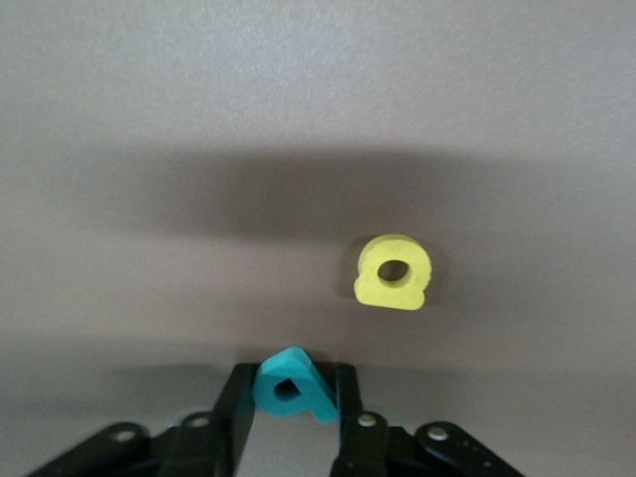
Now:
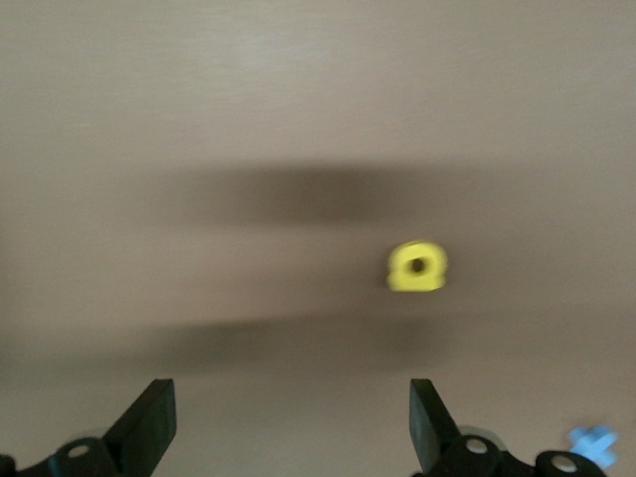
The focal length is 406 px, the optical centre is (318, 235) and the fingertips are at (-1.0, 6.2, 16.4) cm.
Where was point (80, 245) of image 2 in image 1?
out of view
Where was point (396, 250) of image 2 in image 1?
[368, 246]
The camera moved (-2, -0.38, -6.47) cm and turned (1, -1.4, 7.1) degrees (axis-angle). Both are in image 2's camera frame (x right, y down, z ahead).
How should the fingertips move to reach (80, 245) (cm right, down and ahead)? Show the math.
Match in image 1: out of view, so can't triangulate
Depth by eye: about 20.0 cm
Right of the camera = (x - centre x) * depth / focal length = (80 - 318) * 20.0 / 406 = -11.7 cm
Down from the camera = (y - centre y) * depth / focal length = (245 - 235) * 20.0 / 406 = 0.5 cm
From the fingertips = (right, down, depth) - fingertips = (-11.7, 0.5, 20.0) - (-1.0, 6.2, 16.4) = (-10.7, -5.7, 3.6) cm
Is that point where the fingertips would close? no
